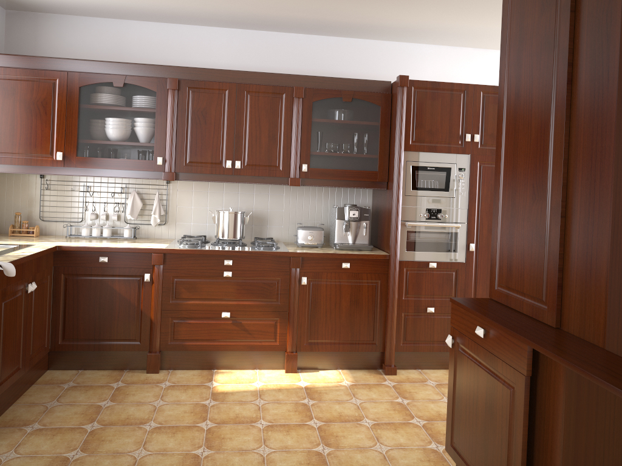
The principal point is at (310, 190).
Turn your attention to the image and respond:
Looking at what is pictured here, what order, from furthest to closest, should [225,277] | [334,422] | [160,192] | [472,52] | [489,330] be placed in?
[472,52]
[160,192]
[225,277]
[334,422]
[489,330]

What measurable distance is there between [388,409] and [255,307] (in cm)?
108

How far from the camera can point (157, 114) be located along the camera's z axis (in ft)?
11.8

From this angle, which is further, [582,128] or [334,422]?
[334,422]

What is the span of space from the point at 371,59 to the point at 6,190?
292cm

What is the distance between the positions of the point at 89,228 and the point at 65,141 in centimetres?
70

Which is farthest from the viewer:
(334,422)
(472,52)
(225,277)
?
(472,52)

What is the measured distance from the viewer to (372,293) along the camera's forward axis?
3699mm

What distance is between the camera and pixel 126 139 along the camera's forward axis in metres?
3.59

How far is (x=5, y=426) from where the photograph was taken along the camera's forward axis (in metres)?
2.66

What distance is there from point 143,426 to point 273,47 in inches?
109

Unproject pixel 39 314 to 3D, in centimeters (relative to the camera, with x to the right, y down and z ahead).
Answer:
(-163, 74, 322)

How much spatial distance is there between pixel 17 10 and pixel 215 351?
9.30 feet

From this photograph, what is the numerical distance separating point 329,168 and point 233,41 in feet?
4.19

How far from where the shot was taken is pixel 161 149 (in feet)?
11.9

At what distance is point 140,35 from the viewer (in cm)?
404

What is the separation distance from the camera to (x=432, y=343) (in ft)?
12.4

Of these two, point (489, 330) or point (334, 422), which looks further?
point (334, 422)

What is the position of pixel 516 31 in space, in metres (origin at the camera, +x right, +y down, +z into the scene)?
(0.85, -0.65, 2.21)

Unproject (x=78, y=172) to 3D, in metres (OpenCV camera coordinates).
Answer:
(-1.55, -0.12, 3.57)

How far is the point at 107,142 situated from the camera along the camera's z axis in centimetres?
357

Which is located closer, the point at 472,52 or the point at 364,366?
the point at 364,366

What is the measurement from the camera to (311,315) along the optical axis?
12.0 ft
